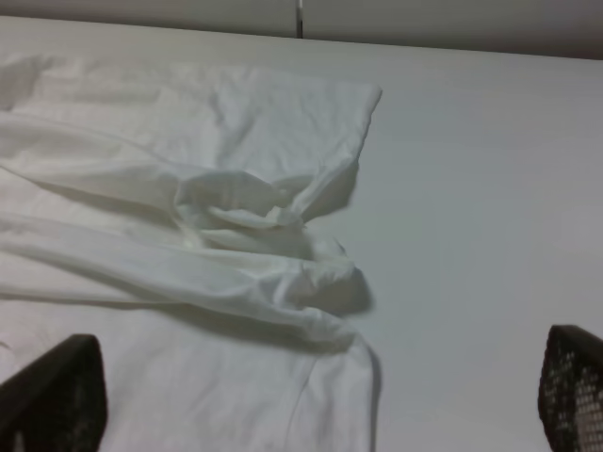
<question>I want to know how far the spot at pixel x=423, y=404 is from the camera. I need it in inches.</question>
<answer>14.4 in</answer>
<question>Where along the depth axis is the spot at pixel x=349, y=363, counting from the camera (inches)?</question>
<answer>15.2 in</answer>
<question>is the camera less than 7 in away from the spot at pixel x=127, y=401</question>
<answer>no</answer>
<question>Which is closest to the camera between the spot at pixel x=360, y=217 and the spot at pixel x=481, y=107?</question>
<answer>the spot at pixel x=360, y=217</answer>
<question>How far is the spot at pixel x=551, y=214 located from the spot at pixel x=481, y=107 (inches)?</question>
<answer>6.0 in</answer>
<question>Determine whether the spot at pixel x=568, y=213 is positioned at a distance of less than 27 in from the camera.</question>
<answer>yes</answer>
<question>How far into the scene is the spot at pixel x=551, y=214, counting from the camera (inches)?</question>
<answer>18.9 in</answer>
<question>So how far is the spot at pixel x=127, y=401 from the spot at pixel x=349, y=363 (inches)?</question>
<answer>5.8 in</answer>
